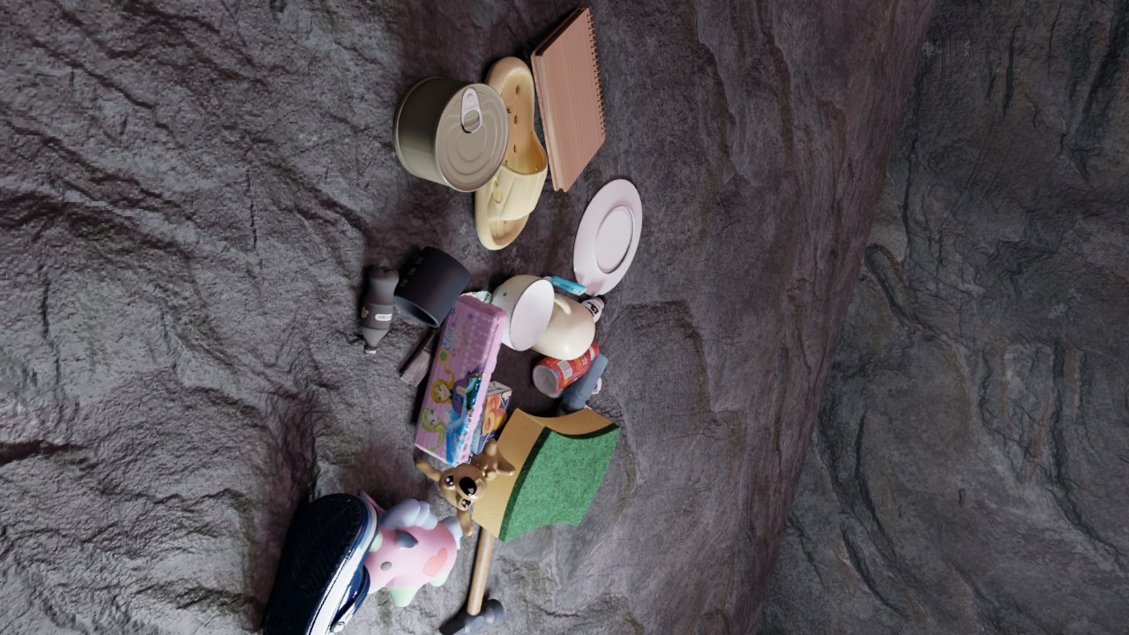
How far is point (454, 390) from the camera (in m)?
1.090
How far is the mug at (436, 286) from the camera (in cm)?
104.6
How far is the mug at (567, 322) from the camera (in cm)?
127.5
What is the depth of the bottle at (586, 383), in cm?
143.7
